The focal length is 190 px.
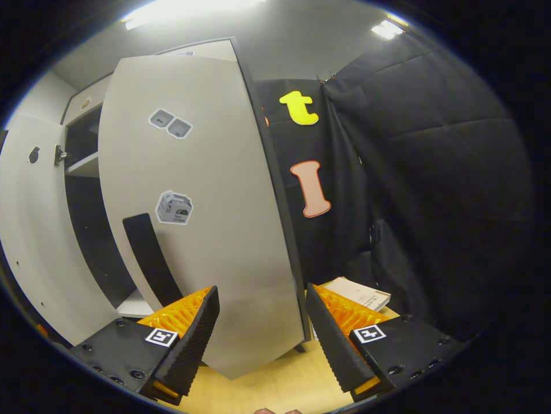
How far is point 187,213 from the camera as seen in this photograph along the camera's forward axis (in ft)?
0.74

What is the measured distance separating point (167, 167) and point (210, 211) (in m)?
0.09

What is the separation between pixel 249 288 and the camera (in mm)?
270

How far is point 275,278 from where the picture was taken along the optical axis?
11.38 inches

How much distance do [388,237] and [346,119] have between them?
2.455 ft

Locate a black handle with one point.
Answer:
[152, 259]

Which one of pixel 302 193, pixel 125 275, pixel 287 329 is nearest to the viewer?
pixel 287 329

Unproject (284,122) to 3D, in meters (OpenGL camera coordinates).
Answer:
(0.057, 0.487, -0.845)

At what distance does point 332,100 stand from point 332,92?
0.223ft

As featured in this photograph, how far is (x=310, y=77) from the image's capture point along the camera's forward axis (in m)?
0.93

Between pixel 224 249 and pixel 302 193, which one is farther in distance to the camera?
pixel 302 193

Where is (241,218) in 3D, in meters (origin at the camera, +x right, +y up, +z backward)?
(-0.049, -0.018, -0.261)

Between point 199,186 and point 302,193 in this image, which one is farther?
point 302,193

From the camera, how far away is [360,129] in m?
0.80

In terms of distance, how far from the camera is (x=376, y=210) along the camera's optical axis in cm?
86.3

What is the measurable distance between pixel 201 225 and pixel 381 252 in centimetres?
92.7

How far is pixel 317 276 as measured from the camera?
846 millimetres

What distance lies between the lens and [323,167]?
87.9 cm
